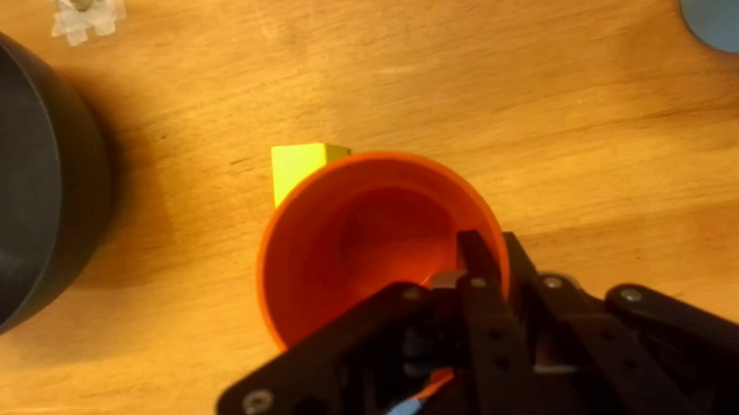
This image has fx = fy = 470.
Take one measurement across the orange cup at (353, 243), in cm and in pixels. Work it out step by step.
Physical span: about 8.0 cm
Opposite edges: (258, 267), (489, 209)
Span in the image = sqrt((489 - 258)^2 + (267 - 209)^2) = 238 px
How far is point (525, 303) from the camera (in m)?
0.132
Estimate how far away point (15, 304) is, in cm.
26.0
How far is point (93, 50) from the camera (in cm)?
27.5
